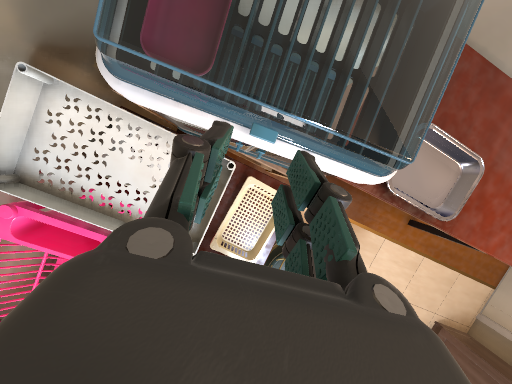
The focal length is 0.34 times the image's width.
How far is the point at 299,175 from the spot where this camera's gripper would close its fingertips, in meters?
0.031

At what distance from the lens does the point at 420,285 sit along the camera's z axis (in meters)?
1.556

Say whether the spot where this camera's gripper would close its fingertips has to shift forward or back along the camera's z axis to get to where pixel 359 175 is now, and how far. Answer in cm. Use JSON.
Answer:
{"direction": "forward", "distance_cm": 12.5}

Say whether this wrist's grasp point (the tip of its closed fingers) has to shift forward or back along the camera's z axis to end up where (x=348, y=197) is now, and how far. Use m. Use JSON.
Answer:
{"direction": "back", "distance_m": 0.037}

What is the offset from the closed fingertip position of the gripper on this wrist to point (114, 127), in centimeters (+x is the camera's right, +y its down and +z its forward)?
(-24.7, -10.5, 20.5)

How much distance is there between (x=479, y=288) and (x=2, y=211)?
2814 mm

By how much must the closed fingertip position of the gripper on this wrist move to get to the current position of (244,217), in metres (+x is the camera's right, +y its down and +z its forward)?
(-0.038, 0.096, 0.525)

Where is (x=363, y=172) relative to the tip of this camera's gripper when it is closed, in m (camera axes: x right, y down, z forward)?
(0.144, -0.018, 0.124)

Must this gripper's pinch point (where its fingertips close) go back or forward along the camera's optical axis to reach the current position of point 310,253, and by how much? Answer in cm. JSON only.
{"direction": "back", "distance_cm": 3.2}

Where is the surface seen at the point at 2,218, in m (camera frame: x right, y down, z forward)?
(-0.452, 0.047, 0.339)

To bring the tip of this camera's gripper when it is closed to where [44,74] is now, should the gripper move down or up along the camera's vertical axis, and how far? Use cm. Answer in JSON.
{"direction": "up", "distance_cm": 17.5}

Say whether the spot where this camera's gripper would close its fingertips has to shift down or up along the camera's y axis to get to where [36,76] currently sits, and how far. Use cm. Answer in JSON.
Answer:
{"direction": "up", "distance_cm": 16.6}

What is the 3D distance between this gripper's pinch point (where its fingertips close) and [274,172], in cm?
86.2

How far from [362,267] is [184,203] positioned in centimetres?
5.9

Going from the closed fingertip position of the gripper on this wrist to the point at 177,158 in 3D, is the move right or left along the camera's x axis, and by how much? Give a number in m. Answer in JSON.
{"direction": "left", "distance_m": 0.031}

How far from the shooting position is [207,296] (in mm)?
31

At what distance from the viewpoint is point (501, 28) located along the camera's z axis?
596 millimetres

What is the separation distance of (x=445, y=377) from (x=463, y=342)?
93.56 inches

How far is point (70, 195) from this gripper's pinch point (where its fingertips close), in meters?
0.397

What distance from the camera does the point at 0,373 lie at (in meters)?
0.019
